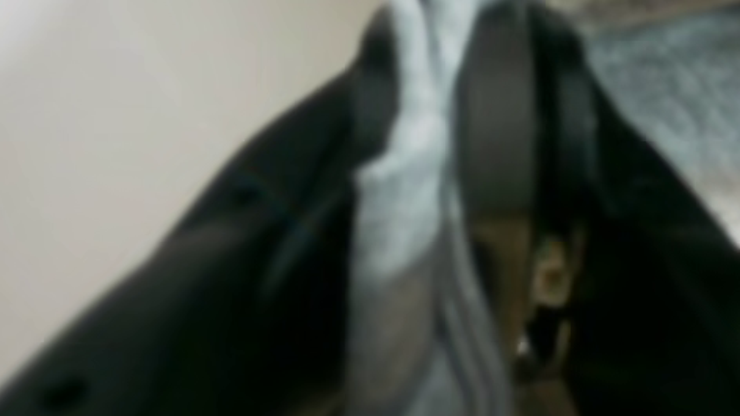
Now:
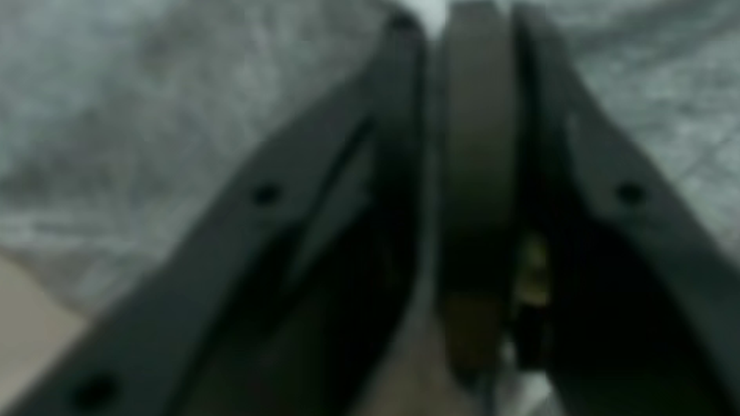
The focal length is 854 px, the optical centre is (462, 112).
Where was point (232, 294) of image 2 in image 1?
on the gripper
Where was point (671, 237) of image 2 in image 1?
on the gripper
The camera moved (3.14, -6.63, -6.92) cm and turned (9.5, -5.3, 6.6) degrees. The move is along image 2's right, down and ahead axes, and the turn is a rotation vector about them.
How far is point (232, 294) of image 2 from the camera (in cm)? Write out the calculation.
Match in image 1: it moves with the camera, so can't triangulate
Depth: about 7.2 cm
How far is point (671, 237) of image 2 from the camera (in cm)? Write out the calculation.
Match in image 1: it moves with the camera, so can't triangulate
Depth: about 7.7 cm
